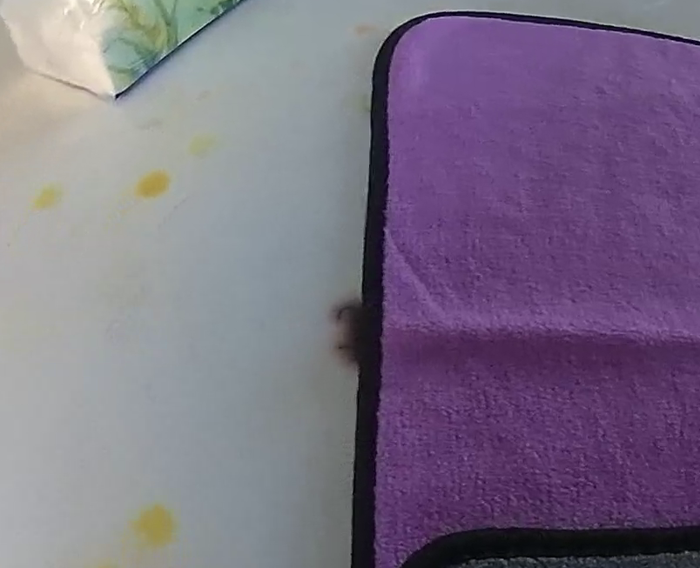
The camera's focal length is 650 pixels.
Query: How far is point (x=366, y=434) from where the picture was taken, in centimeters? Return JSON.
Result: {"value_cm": 19.5}
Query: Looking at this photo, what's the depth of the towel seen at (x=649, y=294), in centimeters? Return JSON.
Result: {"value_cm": 21.6}
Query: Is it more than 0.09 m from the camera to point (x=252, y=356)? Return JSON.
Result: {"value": true}
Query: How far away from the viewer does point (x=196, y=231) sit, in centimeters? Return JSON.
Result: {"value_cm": 24.4}
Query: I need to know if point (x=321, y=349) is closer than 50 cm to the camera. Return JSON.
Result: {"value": true}
